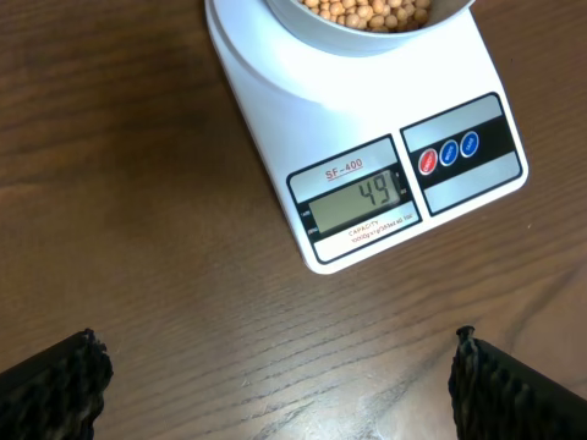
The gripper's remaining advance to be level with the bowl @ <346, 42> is 12.0 cm.
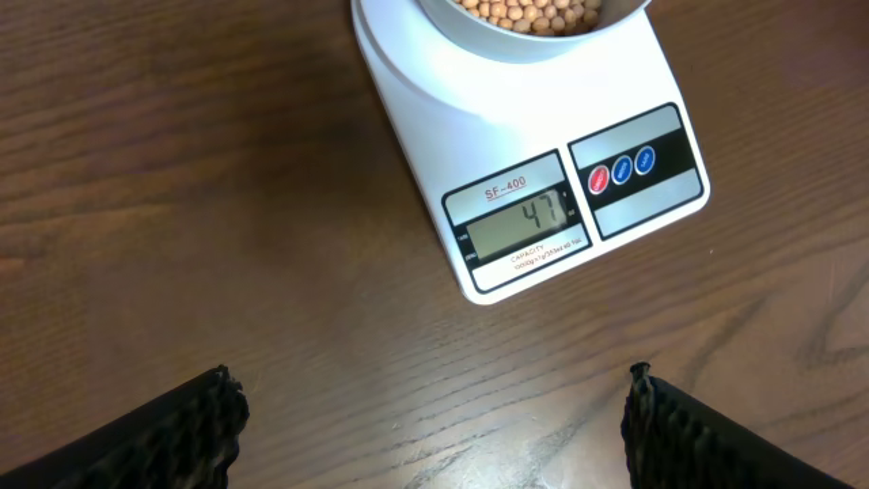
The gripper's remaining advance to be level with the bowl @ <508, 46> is 11.9 cm.
